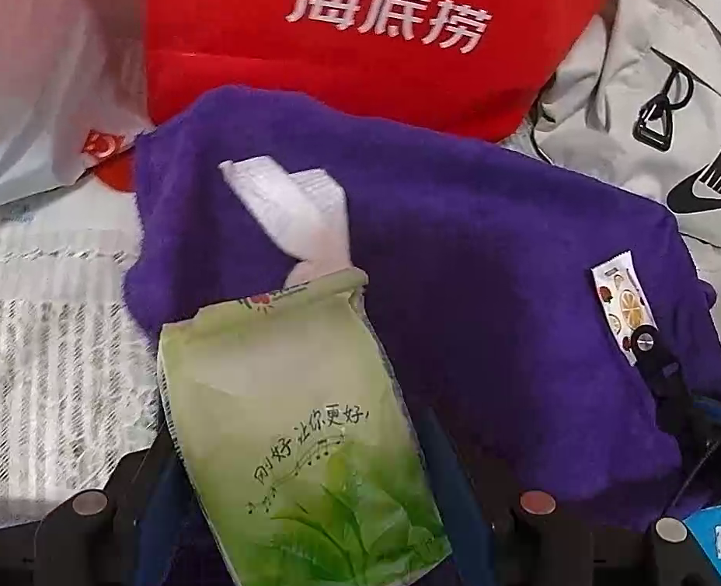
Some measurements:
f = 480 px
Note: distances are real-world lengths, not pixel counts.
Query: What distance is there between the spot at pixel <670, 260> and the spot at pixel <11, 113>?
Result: 15.6 inches
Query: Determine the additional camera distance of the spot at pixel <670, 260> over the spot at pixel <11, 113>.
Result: 6.0 inches farther.
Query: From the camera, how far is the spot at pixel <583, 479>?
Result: The spot at pixel <583, 479> sits about 8.2 inches away.
